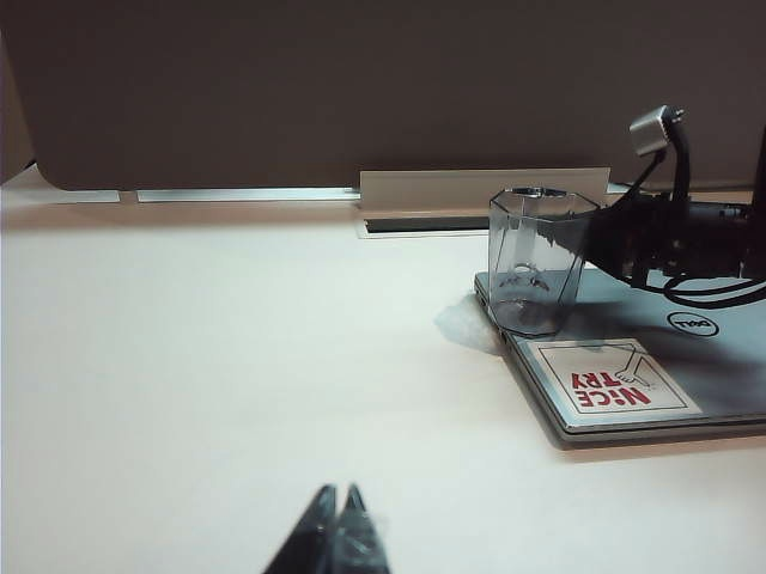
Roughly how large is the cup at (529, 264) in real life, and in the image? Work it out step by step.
Real size ≈ 12.0 cm
Edges: (513, 330), (548, 188)
Apparent size = √((548 − 513)² + (330 − 188)²) = 146 px
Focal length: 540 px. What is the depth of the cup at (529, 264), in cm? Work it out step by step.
Distance = focal length × real size ÷ apparent size = 540 × 12.0 ÷ 146 = 44.4 cm
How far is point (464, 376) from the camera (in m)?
0.425
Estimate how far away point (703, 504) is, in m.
0.320
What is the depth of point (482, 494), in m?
0.321
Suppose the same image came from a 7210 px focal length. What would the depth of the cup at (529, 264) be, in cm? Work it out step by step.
Distance = focal length × real size ÷ apparent size = 7210 × 12.0 ÷ 146 = 592.6 cm
